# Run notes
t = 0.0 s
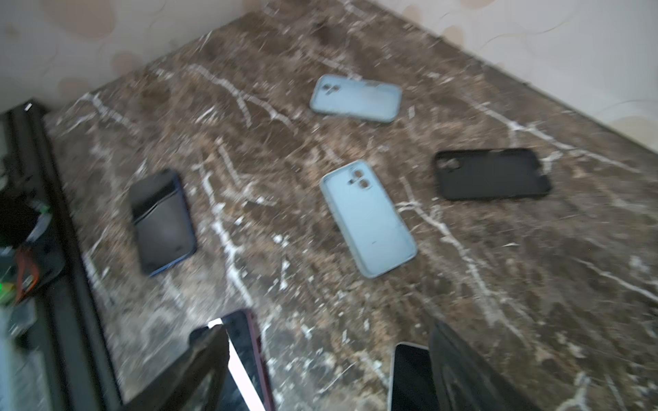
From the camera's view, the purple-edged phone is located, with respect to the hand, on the left.
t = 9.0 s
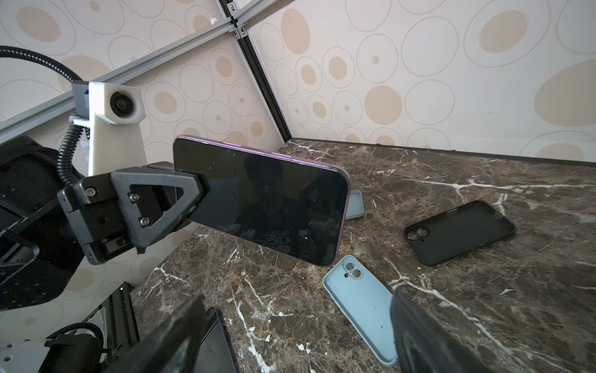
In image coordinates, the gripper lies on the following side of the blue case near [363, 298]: left.
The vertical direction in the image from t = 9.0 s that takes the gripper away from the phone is down.
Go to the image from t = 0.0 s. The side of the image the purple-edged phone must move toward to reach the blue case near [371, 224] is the right.
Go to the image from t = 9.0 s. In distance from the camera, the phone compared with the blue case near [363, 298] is closer.
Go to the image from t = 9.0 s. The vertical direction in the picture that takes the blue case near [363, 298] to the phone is up.
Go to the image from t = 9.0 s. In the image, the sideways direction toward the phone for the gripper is left.
